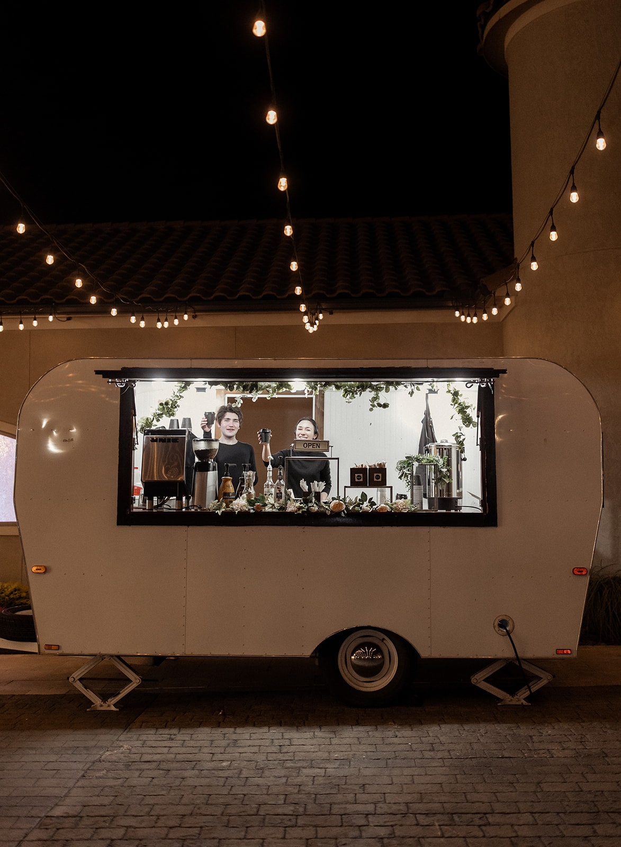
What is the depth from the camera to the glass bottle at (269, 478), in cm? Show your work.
Edge pixels: (270, 456), (267, 497)
Actual size parallel to the image plane ~ 36.3 cm
Size in the image = sqrt((270 - 267)**2 + (497 - 456)**2) = 41 px
Focal length ~ 720 px
Distance = focal length * actual size / size in the image = 720 * 36.3 / 41 = 637.5 cm
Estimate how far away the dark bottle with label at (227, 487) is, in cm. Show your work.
Edge pixels: (229, 464), (225, 504)
Actual size parallel to the image plane ~ 35.3 cm
Size in the image = sqrt((229 - 225)**2 + (504 - 464)**2) = 40 px
Distance = focal length * actual size / size in the image = 720 * 35.3 / 40 = 635.4 cm
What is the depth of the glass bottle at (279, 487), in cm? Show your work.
Edge pixels: (280, 464), (280, 505)
Actual size parallel to the image plane ~ 36.2 cm
Size in the image = 505 - 464 = 41 px
Distance = focal length * actual size / size in the image = 720 * 36.2 / 41 = 635.7 cm
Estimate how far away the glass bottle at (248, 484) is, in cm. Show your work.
Edge pixels: (248, 468), (248, 499)
Actual size parallel to the image plane ~ 28.4 cm
Size in the image = 499 - 468 = 31 px
Distance = focal length * actual size / size in the image = 720 * 28.4 / 31 = 659.6 cm
